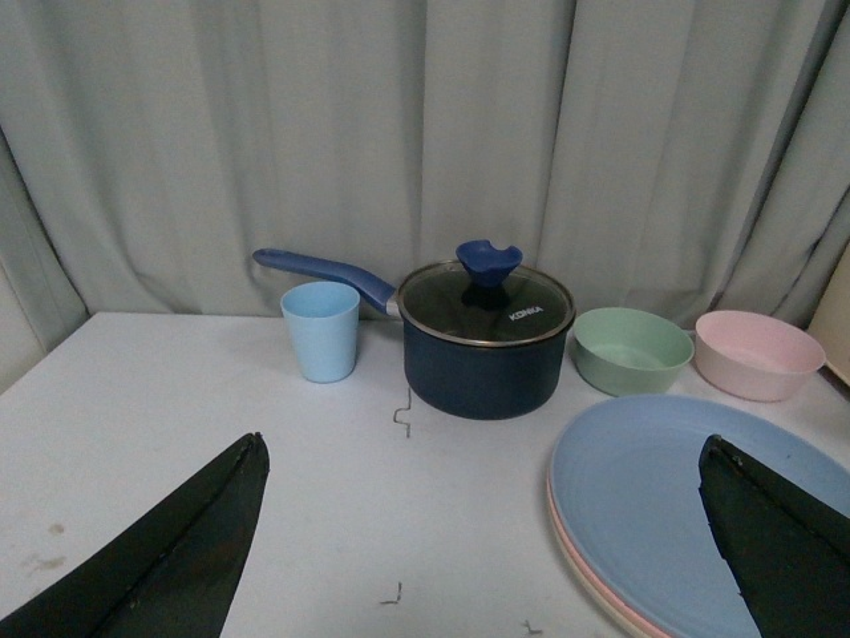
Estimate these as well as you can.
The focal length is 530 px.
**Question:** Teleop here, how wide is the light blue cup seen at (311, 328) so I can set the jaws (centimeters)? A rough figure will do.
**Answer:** Close to 6 cm.

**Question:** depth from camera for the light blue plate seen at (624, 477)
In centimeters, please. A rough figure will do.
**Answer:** I'd say 43 cm.

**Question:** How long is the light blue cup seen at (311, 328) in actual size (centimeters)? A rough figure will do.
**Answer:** around 10 cm

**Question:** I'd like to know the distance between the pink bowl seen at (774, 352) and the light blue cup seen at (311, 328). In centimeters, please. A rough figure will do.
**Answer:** Around 50 cm, point to point.

